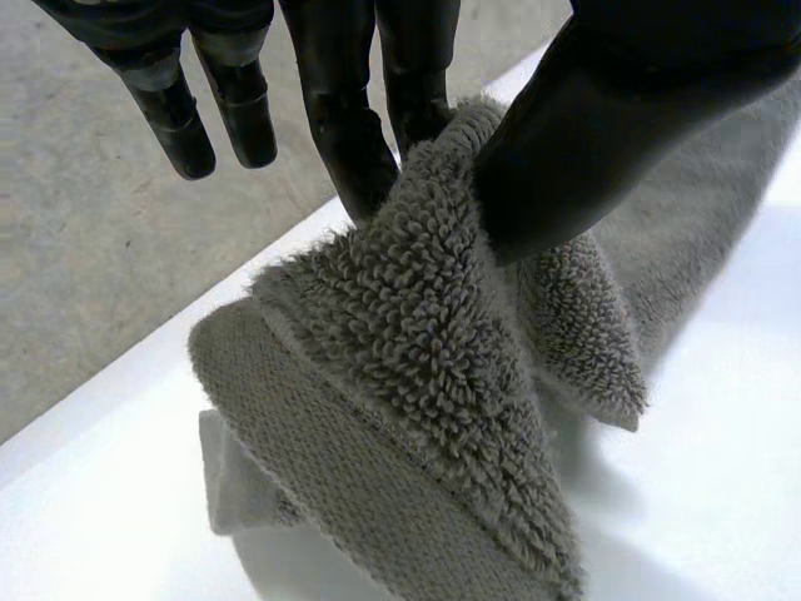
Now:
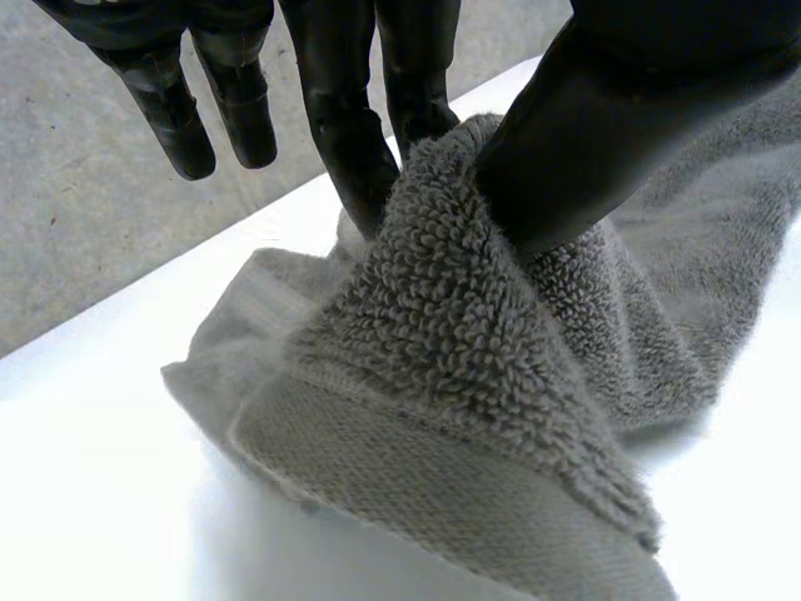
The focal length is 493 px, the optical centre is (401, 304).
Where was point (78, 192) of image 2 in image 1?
[147, 214]
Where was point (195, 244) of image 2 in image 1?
[257, 252]
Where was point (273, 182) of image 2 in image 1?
[327, 185]
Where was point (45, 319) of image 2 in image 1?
[130, 335]
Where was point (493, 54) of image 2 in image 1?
[543, 20]
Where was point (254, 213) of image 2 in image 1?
[309, 215]
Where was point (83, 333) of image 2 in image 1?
[163, 348]
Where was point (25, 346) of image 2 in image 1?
[116, 360]
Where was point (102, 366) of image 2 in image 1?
[180, 381]
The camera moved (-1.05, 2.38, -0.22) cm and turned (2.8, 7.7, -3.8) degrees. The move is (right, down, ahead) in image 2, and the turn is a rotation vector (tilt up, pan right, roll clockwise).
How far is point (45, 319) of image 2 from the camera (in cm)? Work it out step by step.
In image 1: (130, 335)
Lens distortion: small
Corrected for the turn = (130, 335) rotated by (-2.8, -7.7, 3.8) degrees = (33, 341)
Disparity in y = 341 - 319 = 22 px
Pixels from centre = 341 - 304 = 37 px
Depth = (focal length * move down - pixels from centre * move ahead) / disparity = (493 * 2.38 - 37 * (-0.22)) / 22 = (1173.34 - (-8.14)) / 22 = 1181.48 / 22 = 53.7 cm
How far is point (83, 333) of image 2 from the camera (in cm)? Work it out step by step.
In image 1: (163, 348)
Lens distortion: small
Corrected for the turn = (163, 348) rotated by (-2.8, -7.7, 3.8) degrees = (70, 357)
Disparity in y = 357 - 333 = 24 px
Pixels from centre = 357 - 304 = 53 px
Depth = (focal length * move down - pixels from centre * move ahead) / disparity = (493 * 2.38 - 53 * (-0.22)) / 24 = (1173.34 - (-11.66)) / 24 = 1185 / 24 = 49.4 cm
